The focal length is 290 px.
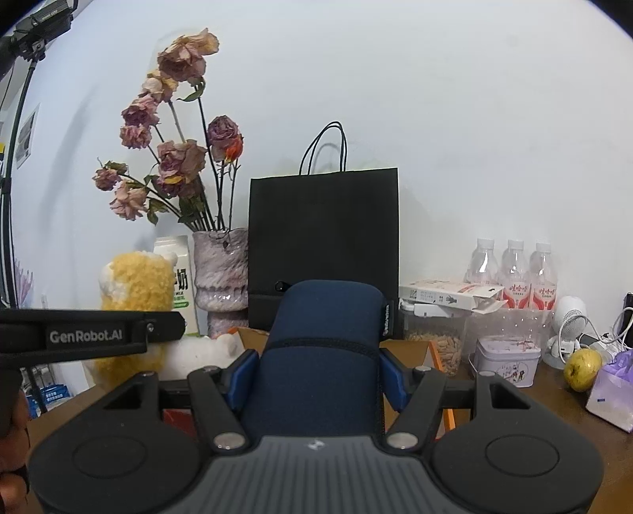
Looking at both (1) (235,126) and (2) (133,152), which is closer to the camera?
(1) (235,126)

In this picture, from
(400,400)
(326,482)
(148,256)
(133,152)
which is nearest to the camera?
(326,482)

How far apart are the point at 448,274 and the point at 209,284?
0.437 meters

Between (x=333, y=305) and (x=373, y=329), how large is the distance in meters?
0.025

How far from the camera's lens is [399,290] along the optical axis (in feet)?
1.478

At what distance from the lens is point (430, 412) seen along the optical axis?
0.066m

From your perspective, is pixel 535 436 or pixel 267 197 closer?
pixel 535 436

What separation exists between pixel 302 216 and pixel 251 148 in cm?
24.9

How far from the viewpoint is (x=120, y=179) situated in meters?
0.503

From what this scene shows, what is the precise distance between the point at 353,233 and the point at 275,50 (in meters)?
0.492

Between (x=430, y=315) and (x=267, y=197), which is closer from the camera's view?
(x=430, y=315)

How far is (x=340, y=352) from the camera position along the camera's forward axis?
0.410ft

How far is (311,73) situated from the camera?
50.2 cm

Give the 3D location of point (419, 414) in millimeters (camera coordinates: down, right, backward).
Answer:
(33, 26, -67)

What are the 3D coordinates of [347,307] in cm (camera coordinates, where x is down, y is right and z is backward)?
(1.2, 1.6, -15.3)

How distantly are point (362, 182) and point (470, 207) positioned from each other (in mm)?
221

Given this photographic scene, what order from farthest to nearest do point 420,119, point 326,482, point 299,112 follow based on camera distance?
point 299,112 > point 420,119 > point 326,482

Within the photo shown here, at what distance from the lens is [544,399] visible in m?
0.319

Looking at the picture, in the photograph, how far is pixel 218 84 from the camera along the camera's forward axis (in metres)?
0.563

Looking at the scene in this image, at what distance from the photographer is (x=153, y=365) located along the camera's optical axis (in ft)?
0.492

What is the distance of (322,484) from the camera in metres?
0.044

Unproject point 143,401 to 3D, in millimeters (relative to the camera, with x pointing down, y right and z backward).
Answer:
(32, -48, -67)

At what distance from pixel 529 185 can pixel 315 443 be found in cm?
58.7
